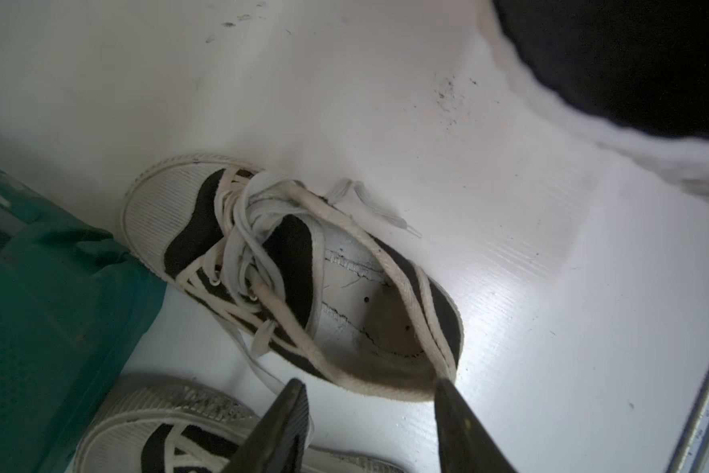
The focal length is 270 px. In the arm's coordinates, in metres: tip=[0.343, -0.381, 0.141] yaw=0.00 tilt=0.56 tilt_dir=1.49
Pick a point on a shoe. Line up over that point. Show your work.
Shoe: pixel (278, 268)
Where the gripper would land: (364, 329)
Offset right in the image ≈ -0.048 m
Offset up in the image ≈ 0.040 m
Image right, in the arm's axes = (cos(yaw), sin(yaw)) = (cos(0.00), sin(0.00)) = (1.000, 0.000)
Image up, in the arm's axes = (-sin(yaw), cos(yaw)) = (0.000, 1.000)
Move = offset right × image right + offset up × image up = -0.048 × (1.000, 0.000) + 0.040 × (0.000, 1.000) = (-0.048, 0.040) m
Goal = tip + move = (0.343, -0.381) + (-0.048, 0.040) = (0.295, -0.341) m
Length of the move = √((-0.048)² + 0.040²) = 0.062 m
Lined up before moving (within 0.02 m)? 0.062 ≥ 0.02, so no
